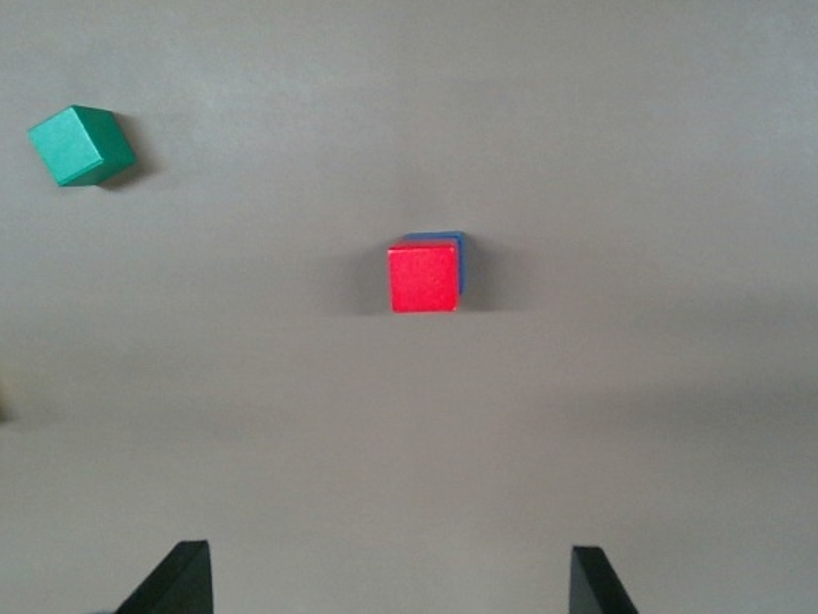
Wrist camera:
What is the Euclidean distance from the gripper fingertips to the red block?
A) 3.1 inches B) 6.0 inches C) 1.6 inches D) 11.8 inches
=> D
